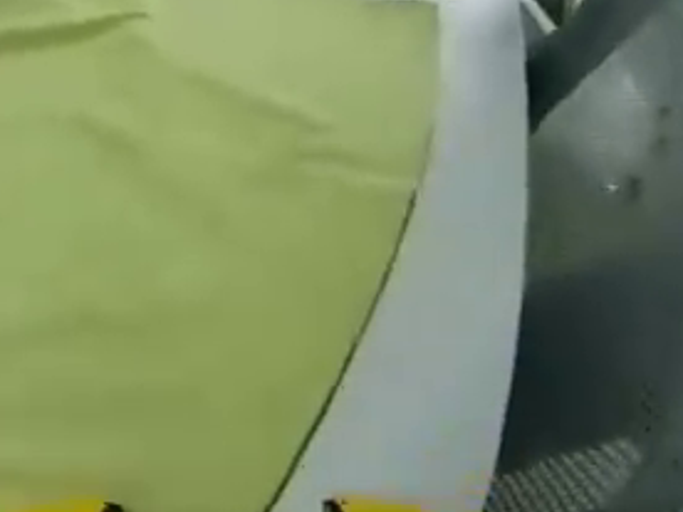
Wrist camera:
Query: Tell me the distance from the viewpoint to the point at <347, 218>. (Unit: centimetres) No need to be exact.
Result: ~19 centimetres
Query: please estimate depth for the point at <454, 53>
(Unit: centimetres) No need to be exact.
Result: ~30 centimetres
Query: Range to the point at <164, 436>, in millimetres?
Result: ~126 millimetres
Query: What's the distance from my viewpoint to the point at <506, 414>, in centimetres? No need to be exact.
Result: ~15 centimetres
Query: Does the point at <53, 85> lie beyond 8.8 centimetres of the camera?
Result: yes
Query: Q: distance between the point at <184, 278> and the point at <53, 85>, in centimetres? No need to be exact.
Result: ~14 centimetres
